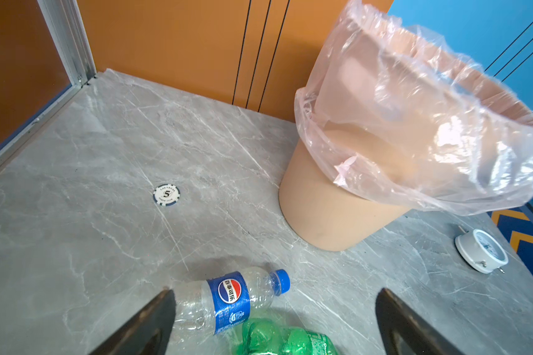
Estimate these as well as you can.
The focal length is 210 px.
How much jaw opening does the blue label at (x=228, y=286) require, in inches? 1.6 inches, roughly.
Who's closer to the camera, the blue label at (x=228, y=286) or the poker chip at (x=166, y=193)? The blue label sits closer.
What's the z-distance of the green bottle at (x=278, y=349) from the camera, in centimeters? Close to 21.5 centimeters.
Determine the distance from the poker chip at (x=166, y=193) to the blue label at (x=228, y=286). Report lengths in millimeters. My estimate is 189 millimeters.
